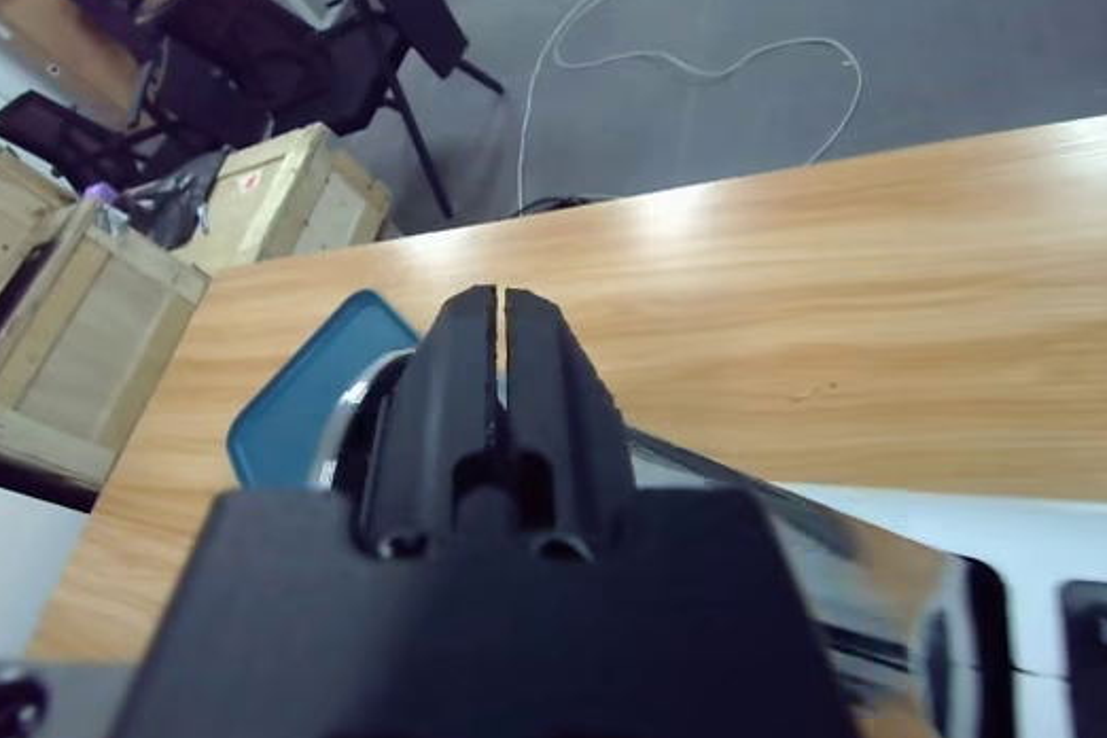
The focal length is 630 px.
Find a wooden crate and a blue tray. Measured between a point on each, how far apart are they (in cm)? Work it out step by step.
Wooden crate: at (64, 376), depth ≈ 96.6 cm
Blue tray: at (276, 433), depth ≈ 66.8 cm
Offset across the image ≈ 42.7 cm
Depth offset = 96.6 - 66.8 = 29.8 cm
Straight-line distance = √(offset across the image² + depth offset²) = √(42.7² + 29.8²) = 52.1 cm
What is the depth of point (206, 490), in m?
0.685
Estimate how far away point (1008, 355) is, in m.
0.356
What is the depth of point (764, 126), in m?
1.536
